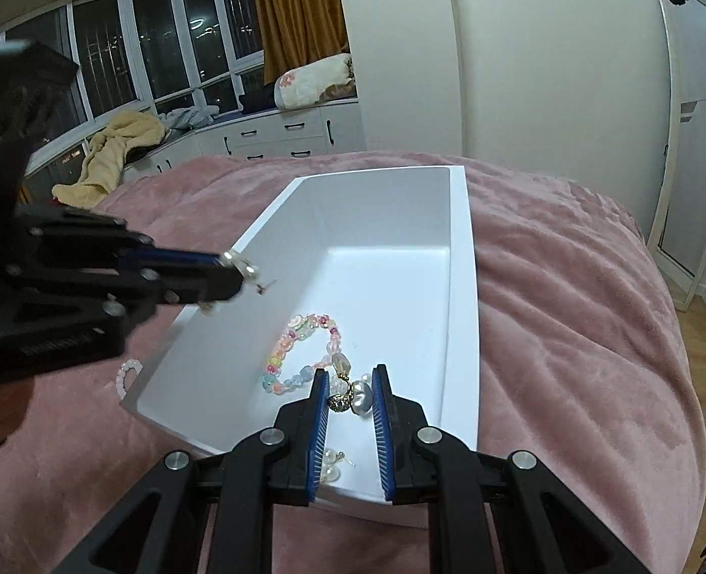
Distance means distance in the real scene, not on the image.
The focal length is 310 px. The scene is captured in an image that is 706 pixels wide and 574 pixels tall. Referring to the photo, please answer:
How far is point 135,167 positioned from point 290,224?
1.900 m

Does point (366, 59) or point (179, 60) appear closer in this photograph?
point (366, 59)

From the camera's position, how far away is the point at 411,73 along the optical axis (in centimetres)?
87.4

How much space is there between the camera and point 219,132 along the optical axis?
1764 millimetres

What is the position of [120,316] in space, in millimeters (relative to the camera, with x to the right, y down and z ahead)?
(-76, 9, 80)

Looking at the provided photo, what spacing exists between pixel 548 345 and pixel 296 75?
1673 mm

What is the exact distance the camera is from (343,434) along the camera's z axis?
20.4 cm

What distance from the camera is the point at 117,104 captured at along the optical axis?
65.65 inches

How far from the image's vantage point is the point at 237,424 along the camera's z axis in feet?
0.704

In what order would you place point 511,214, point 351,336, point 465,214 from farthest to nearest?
point 511,214 → point 351,336 → point 465,214

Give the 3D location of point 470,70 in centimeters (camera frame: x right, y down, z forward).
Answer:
(41.2, -76.6, 84.1)

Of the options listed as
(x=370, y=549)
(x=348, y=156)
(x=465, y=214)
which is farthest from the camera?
(x=348, y=156)

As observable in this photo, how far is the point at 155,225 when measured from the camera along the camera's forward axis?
535mm

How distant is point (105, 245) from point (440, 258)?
1.001 feet

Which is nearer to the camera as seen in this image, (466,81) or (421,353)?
(421,353)

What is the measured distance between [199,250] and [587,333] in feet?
1.672

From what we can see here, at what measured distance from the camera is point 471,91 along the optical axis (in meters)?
0.893

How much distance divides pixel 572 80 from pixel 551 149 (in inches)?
11.63

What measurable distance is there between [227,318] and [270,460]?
0.167m

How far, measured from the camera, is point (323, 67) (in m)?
1.263

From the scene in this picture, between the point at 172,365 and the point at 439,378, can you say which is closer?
the point at 172,365

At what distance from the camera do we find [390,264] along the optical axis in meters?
0.341

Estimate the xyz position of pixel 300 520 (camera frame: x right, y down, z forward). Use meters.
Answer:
(-0.033, 0.147, 0.154)
